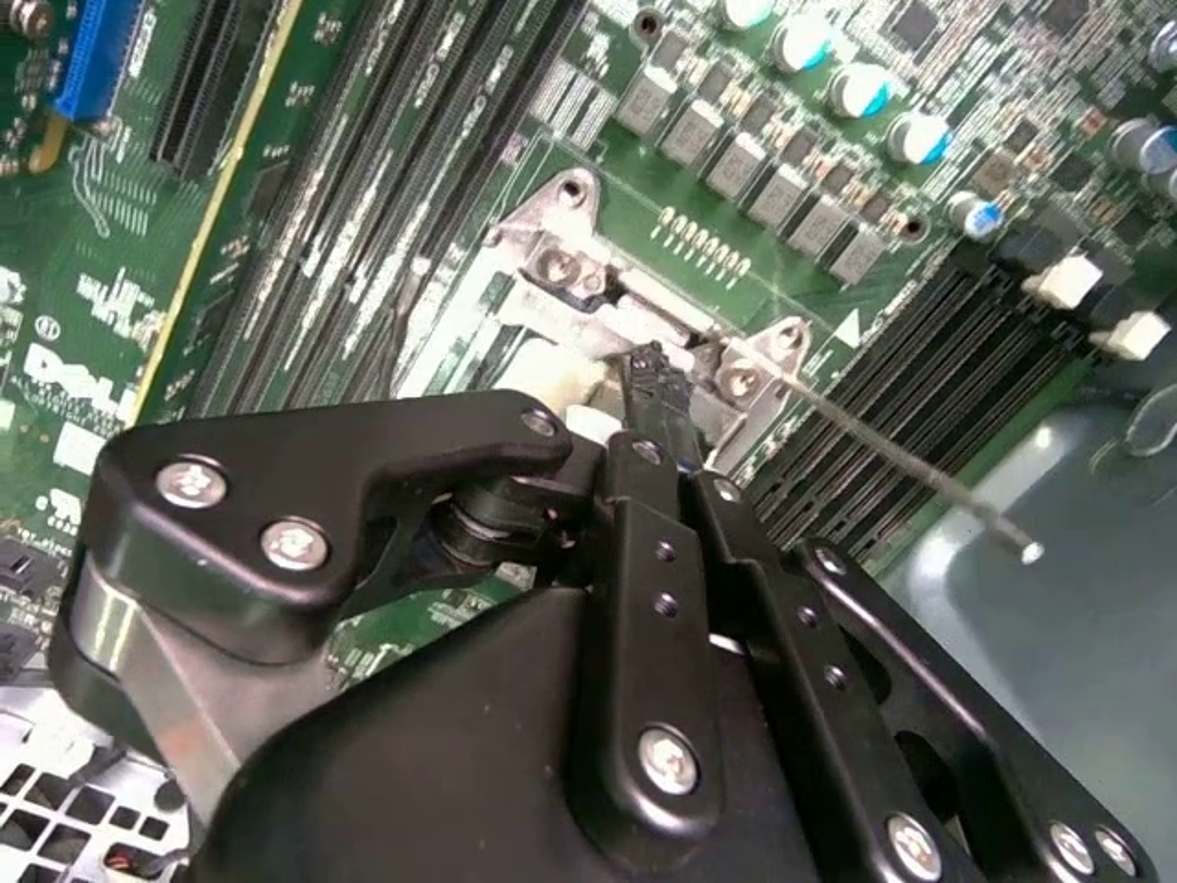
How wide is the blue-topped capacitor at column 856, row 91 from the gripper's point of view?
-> 1.1 cm
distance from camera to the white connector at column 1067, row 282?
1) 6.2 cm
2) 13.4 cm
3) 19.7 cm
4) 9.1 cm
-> 2
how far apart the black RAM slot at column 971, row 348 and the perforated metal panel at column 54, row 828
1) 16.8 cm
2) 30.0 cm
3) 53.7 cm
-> 2
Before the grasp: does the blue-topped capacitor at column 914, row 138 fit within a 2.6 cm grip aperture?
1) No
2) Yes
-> 2
